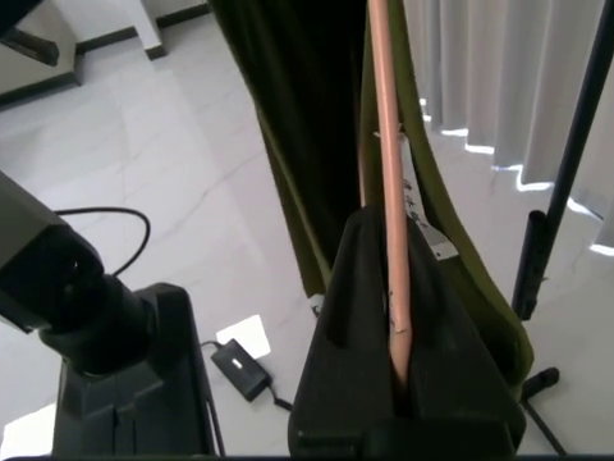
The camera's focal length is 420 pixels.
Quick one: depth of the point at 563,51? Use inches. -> 46.2 inches.
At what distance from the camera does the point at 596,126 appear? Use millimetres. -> 1194 millimetres.
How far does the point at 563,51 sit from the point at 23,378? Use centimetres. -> 207.4 centimetres.
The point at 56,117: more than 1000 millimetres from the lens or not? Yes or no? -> Yes.
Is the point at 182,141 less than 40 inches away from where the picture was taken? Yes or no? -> No.
